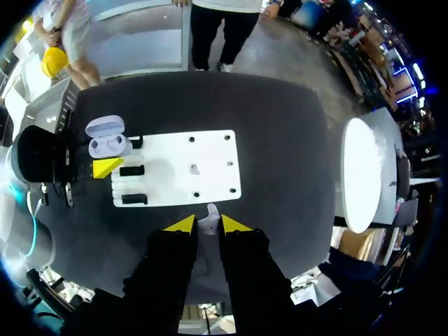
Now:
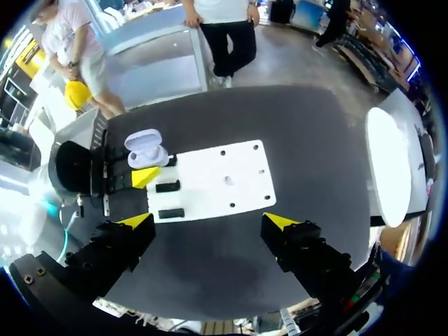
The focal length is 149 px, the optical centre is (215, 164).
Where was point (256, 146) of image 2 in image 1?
[228, 137]
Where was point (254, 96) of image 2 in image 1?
[235, 84]
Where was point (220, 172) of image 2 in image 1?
[187, 159]
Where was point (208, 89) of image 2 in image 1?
[189, 68]
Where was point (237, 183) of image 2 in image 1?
[203, 173]
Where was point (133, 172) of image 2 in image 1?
[94, 162]
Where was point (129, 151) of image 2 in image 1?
[90, 138]
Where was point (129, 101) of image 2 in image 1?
[106, 70]
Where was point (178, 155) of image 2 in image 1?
[144, 137]
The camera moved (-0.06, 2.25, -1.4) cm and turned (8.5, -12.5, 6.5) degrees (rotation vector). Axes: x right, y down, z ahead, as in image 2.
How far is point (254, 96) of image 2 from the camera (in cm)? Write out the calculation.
Match in image 1: (235, 84)
Lens distortion: too large to triangulate
Depth ≈ 38.9 cm
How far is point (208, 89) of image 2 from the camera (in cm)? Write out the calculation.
Match in image 1: (189, 68)
Lens distortion: too large to triangulate
Depth ≈ 122.3 cm
